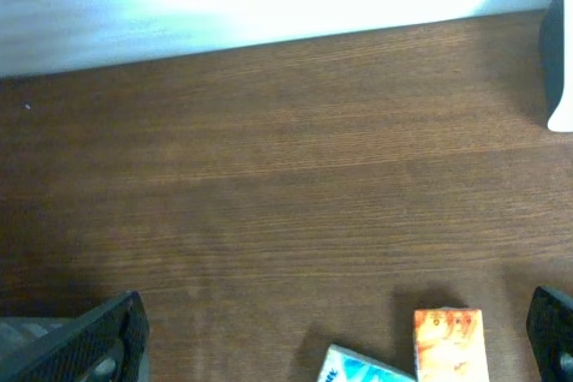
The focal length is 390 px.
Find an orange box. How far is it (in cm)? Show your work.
Pixel: (452, 364)
Edges: (416, 351), (485, 347)
Span in pixels = sqrt((485 - 416)^2 + (351 - 347)^2) = 69 px
Real span ≈ 5.3 cm
Distance from the camera = focal length * real span / span in pixels = 390 * 5.3 / 69 = 30.0 cm
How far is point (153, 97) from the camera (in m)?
0.431
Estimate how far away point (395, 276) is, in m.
0.350
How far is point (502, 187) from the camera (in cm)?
36.1
